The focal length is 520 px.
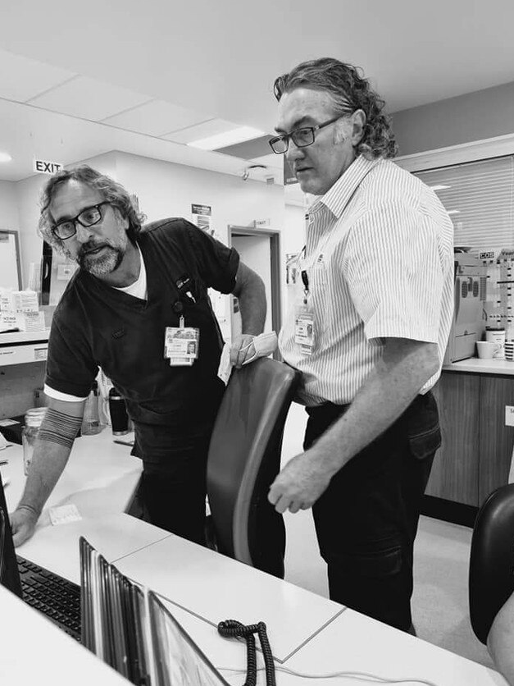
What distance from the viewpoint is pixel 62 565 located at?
46.5 inches

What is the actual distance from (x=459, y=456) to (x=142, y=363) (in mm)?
2191

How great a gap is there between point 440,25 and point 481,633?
2.65 m

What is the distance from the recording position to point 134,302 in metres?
1.63

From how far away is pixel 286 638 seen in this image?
0.90 meters

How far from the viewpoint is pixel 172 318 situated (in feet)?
5.46

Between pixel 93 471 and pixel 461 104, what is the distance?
128 inches

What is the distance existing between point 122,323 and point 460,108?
9.74ft

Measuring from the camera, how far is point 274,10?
2.38m

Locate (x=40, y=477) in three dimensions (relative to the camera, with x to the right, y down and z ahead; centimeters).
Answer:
(-61, 38, 146)

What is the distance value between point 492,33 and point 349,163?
1931 millimetres

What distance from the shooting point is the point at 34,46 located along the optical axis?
8.90ft

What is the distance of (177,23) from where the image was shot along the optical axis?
2.48 metres

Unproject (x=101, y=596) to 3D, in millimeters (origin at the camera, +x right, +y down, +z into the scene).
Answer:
(-219, 357, 727)

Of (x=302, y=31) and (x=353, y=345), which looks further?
(x=302, y=31)

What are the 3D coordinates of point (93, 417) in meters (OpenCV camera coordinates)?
(-0.76, 0.34, 2.40)

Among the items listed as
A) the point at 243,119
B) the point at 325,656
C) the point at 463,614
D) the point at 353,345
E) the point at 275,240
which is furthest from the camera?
the point at 275,240

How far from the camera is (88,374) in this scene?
1.64 m

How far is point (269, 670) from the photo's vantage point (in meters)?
0.79

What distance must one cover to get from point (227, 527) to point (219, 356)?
2.01ft

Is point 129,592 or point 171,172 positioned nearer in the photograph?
point 129,592

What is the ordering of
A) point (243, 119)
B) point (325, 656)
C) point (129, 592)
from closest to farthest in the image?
point (129, 592) < point (325, 656) < point (243, 119)

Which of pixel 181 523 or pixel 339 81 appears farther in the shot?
pixel 181 523
